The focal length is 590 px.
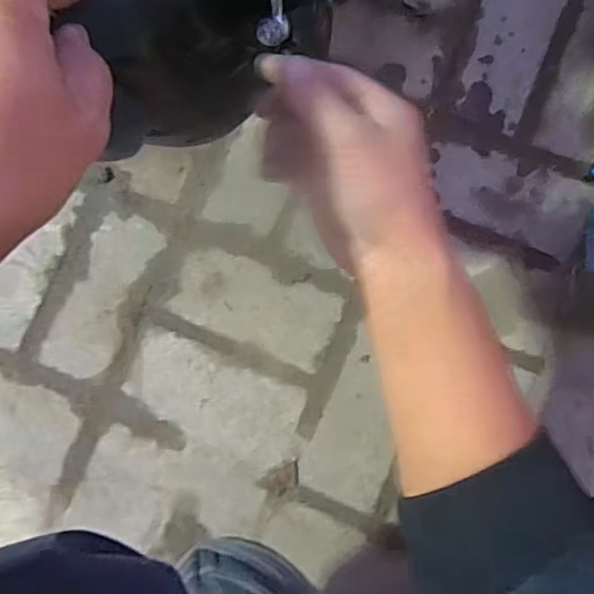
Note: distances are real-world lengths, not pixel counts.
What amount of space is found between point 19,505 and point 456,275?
58.3cm

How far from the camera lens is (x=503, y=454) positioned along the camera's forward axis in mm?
268

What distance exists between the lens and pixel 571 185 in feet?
1.75

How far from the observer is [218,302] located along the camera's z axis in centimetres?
64.5

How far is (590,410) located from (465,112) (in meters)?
0.32

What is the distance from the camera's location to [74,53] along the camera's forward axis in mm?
240

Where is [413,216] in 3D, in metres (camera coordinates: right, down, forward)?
(0.056, -0.039, 0.271)

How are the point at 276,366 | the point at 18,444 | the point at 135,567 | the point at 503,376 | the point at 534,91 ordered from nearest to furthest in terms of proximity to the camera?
the point at 503,376, the point at 135,567, the point at 534,91, the point at 276,366, the point at 18,444

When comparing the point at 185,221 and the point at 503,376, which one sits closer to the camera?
the point at 503,376

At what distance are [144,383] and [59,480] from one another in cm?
12.5

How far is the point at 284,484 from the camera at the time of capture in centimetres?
63.0

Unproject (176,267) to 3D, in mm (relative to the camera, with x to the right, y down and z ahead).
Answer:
(-119, -37, 657)

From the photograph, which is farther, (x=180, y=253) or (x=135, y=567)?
(x=180, y=253)

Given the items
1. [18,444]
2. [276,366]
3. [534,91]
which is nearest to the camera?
[534,91]

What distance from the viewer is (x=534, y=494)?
0.882 ft

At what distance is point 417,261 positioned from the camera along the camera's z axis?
0.28 meters

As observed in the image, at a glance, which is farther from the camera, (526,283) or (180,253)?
(180,253)

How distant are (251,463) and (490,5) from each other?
53.0cm

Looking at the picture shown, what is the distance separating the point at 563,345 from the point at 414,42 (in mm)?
348

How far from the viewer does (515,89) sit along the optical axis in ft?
1.79

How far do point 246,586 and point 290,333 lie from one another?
0.23 meters

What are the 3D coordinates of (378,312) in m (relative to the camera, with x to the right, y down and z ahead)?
(0.043, 0.006, 0.296)

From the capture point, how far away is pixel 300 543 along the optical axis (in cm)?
63.4
